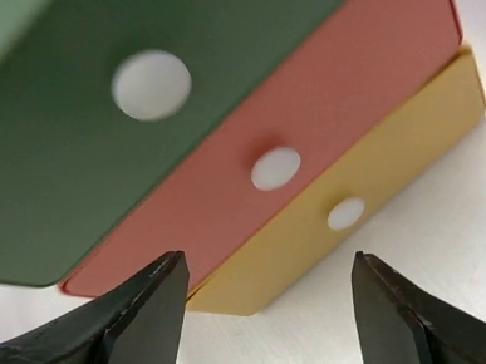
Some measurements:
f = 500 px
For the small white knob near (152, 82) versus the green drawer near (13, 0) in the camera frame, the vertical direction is down.
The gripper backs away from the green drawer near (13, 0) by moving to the right.
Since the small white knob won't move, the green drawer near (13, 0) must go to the right in the image to meet it.
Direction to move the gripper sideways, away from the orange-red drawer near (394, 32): left.
